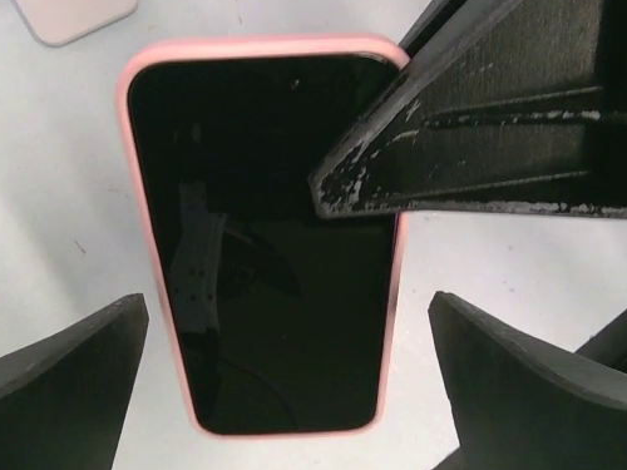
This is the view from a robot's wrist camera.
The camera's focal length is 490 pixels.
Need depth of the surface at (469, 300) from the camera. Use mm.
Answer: 335 mm.
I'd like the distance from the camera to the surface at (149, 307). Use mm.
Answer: 289 mm.
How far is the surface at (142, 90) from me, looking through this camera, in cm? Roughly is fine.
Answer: 12 cm.
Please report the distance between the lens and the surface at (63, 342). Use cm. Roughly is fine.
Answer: 10 cm.
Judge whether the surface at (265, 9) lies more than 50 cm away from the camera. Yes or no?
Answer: No.
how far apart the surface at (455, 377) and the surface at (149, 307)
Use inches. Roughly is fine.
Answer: 8 in.
